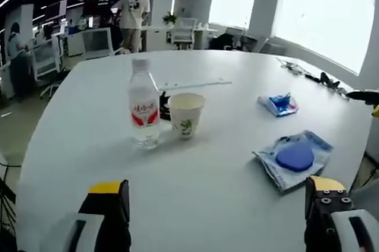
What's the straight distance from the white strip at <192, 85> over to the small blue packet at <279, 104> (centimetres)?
approx. 31.1 centimetres
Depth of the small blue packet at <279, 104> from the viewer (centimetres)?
approx. 51.1 centimetres
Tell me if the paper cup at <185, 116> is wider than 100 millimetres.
no
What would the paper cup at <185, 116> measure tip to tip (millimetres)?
approx. 91 millimetres
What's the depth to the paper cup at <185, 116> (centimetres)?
approx. 29.8 centimetres
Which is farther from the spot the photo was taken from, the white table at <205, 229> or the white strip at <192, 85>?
the white strip
